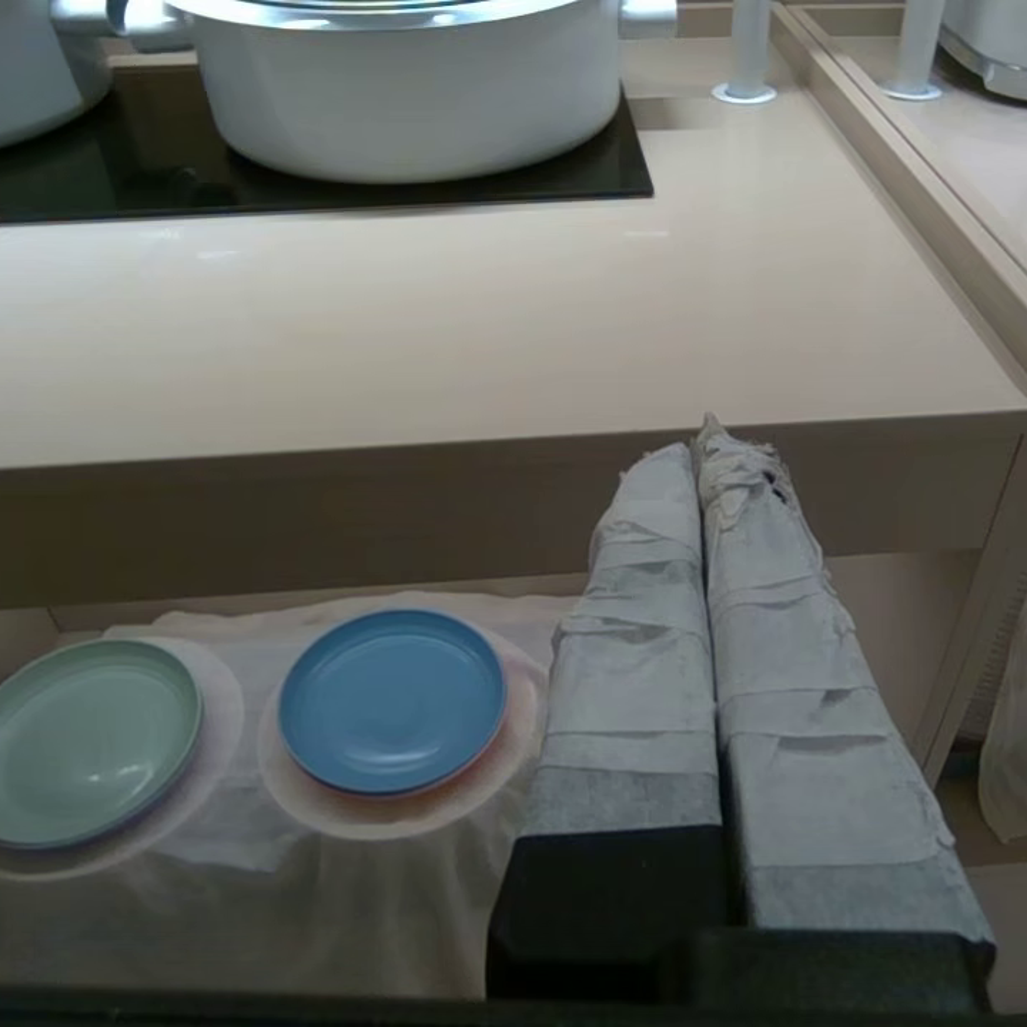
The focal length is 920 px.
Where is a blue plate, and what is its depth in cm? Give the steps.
Pixel: (392, 689)
Opposite edges: (283, 739), (501, 666)
Size in pixels = sqrt((501 - 283)^2 + (739 - 666)^2) = 230 px
True size: about 19.1 cm
Distance = focal length * true size / size in pixels = 920 * 19.1 / 230 = 76.4 cm
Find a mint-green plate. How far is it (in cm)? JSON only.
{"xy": [82, 732], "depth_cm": 78.3}
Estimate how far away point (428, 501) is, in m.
0.443
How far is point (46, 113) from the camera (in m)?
0.695
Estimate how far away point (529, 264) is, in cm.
55.2
